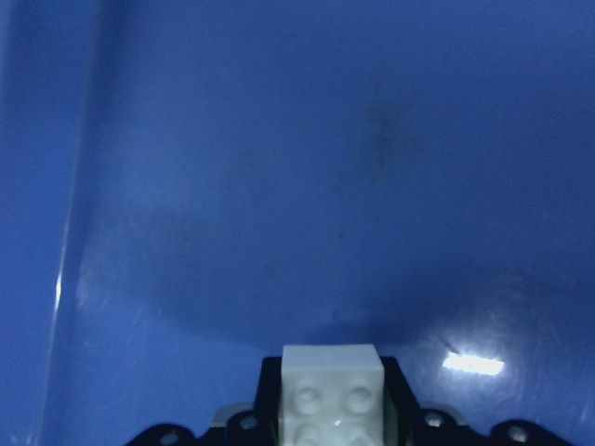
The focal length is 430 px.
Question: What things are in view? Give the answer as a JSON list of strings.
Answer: ["white studded block", "black gripper fingers", "blue surface with a raised edge"]

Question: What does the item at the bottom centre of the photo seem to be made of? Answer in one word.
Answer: Plastic

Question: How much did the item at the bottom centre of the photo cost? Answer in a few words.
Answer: Can't tell from the photo.

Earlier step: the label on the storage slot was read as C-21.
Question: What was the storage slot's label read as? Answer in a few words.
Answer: C-21

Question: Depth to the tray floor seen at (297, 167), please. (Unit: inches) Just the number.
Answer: 6

